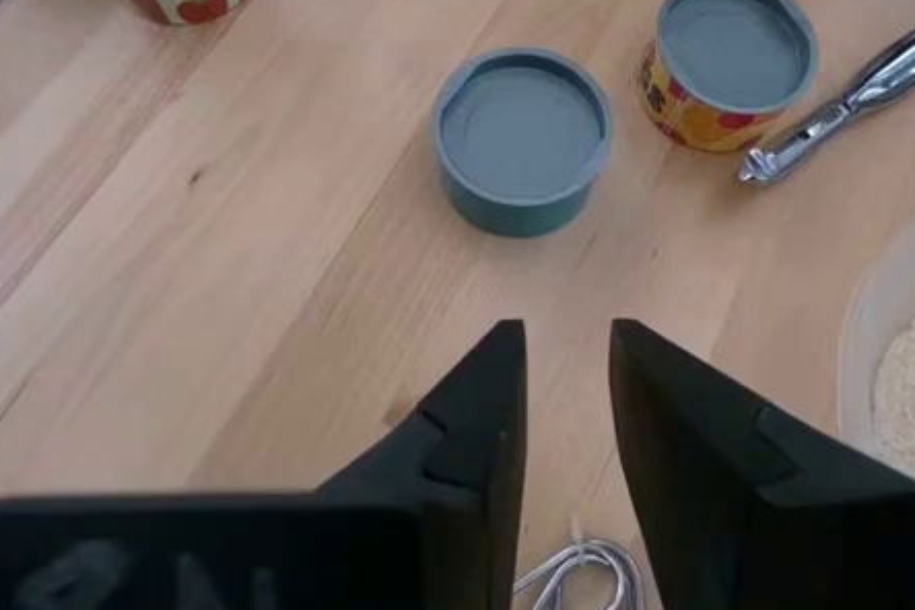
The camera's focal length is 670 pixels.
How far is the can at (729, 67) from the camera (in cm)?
26.3
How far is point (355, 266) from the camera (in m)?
0.251
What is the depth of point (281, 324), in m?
0.242
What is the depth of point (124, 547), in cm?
3.3
